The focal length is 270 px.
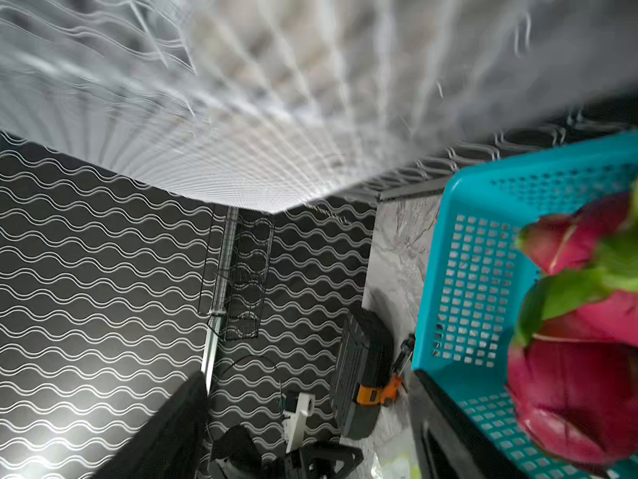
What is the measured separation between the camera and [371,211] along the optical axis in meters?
0.84

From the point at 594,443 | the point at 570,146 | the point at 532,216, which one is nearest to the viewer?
the point at 594,443

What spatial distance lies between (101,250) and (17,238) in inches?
6.90

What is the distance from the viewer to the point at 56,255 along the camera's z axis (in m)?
0.63

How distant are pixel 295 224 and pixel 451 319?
519 mm

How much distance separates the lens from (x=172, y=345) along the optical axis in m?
0.70

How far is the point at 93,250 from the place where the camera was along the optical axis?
0.65 m

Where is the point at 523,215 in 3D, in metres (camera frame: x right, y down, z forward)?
(0.247, -0.027, 0.331)

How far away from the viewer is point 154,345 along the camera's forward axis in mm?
690

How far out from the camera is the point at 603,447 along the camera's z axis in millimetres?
177

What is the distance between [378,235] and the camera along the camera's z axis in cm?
72.2

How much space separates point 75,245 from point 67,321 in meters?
0.17

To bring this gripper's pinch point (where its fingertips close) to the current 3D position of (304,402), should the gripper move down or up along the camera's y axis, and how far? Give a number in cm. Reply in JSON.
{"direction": "down", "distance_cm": 21.7}

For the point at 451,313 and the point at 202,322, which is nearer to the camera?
the point at 451,313

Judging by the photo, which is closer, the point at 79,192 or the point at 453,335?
the point at 453,335

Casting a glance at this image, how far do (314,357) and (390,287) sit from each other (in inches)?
13.40

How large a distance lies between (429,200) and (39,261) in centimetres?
89.9

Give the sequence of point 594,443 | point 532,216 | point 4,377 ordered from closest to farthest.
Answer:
point 594,443, point 532,216, point 4,377

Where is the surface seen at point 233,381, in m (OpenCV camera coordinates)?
(-0.242, 0.369, 0.748)

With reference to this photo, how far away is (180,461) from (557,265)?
0.25 meters

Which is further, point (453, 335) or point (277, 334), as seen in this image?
point (277, 334)

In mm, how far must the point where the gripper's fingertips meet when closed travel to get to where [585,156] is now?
250

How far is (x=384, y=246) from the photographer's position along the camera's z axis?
0.68 metres

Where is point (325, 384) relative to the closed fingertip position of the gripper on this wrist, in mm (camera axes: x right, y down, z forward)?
(22, 358, 720)

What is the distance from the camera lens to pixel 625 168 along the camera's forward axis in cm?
19.8

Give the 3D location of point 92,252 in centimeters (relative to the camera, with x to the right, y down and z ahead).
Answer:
(-56.3, 2.9, 64.7)

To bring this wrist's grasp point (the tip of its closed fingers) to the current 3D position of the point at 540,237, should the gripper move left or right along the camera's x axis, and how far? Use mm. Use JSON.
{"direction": "right", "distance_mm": 171}
